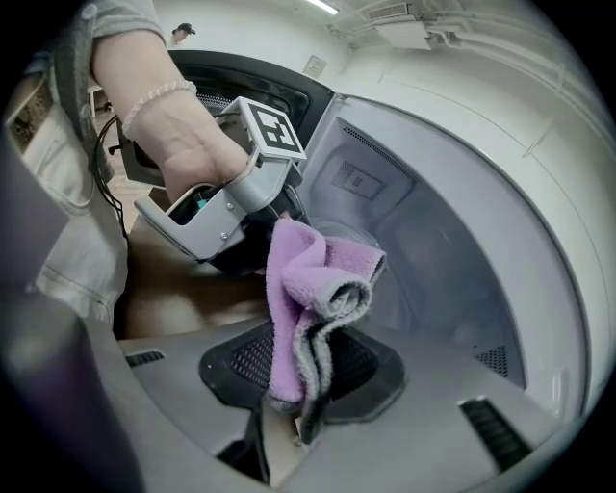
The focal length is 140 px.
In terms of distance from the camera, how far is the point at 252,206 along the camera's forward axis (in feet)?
0.327

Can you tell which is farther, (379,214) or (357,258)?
(379,214)

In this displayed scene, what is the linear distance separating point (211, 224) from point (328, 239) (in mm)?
88

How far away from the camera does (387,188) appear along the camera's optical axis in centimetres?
30.8

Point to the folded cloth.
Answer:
(302, 278)

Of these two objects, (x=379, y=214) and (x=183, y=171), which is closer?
(x=183, y=171)

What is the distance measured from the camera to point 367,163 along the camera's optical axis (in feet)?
0.791

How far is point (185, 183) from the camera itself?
8.1 centimetres

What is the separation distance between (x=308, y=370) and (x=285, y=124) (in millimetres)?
217

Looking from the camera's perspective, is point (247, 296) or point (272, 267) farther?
point (247, 296)

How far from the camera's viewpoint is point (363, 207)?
1.127 feet

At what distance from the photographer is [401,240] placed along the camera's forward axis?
32.5cm

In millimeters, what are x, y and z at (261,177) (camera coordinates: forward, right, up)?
(95, -33, 48)

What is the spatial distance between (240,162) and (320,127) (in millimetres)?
151

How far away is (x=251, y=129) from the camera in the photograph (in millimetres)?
91

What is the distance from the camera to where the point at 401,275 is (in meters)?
0.316

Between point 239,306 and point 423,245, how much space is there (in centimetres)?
37.5

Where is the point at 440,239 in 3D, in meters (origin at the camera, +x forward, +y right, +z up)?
(0.237, 0.272, 0.012)
